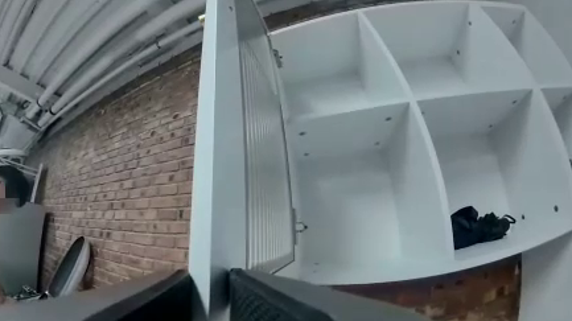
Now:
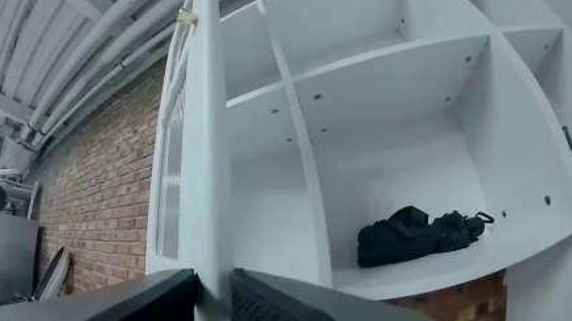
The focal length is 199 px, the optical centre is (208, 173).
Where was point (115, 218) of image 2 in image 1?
[154, 208]
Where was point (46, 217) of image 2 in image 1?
[54, 202]
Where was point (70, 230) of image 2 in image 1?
[89, 218]
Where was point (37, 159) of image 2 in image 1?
[40, 139]
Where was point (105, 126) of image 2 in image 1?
[131, 108]
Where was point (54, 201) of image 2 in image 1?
[65, 186]
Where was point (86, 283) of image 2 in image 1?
[112, 276]
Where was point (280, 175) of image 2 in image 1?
[363, 174]
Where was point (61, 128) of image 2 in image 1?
[72, 109]
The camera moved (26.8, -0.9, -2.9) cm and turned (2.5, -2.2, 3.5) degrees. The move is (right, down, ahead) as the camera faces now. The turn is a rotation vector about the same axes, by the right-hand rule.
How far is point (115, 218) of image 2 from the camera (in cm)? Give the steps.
Match in image 1: (154, 208)
Lens distortion: too large to triangulate
Estimated depth: about 96.6 cm
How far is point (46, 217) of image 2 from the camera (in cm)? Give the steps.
Match in image 1: (54, 202)
Lens distortion: too large to triangulate
Estimated depth: about 165.8 cm
